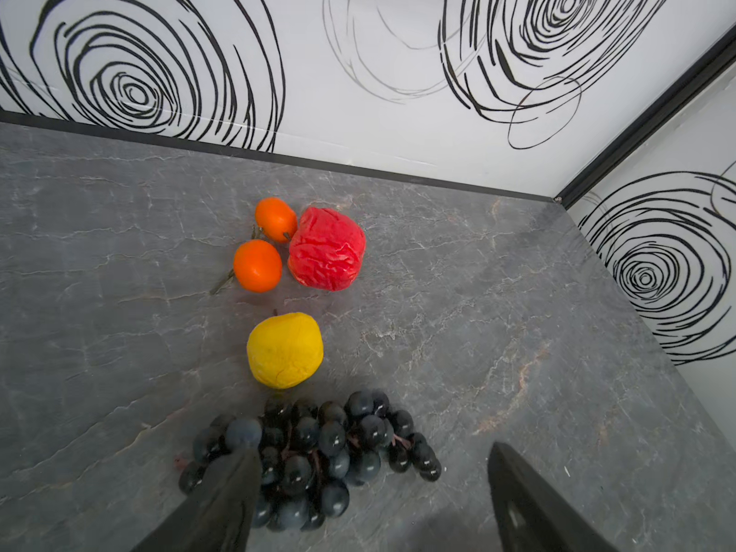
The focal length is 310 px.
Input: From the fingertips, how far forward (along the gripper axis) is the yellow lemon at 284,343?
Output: 11.2 centimeters
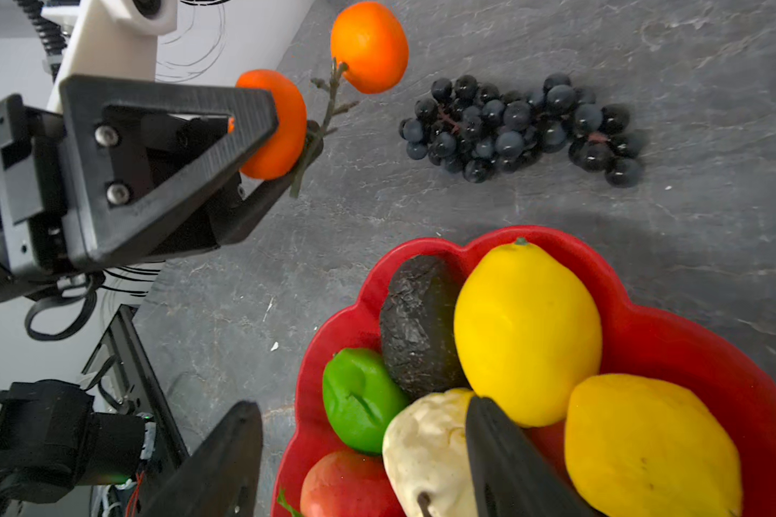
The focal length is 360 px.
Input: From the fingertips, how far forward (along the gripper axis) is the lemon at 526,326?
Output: 6.2 centimeters
